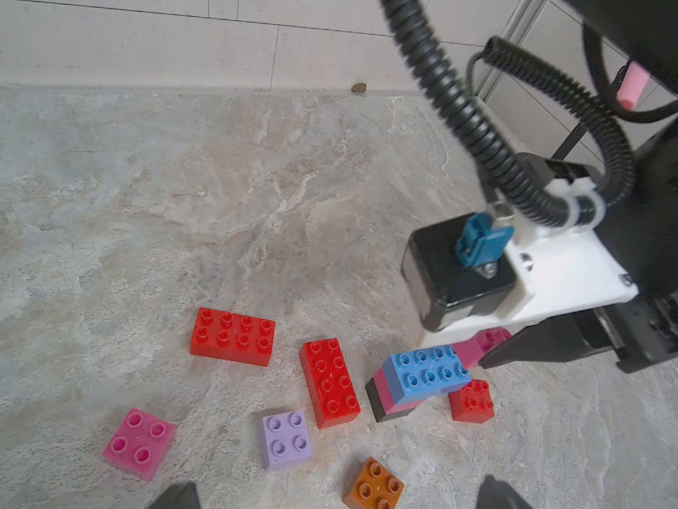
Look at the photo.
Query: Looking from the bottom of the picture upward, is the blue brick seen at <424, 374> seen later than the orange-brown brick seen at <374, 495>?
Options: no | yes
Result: yes
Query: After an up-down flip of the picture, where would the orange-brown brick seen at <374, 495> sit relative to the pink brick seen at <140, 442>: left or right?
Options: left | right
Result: right
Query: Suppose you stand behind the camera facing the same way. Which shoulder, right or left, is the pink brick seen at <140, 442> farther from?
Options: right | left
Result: right
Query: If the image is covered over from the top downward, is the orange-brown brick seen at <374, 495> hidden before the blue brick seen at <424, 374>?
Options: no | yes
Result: no
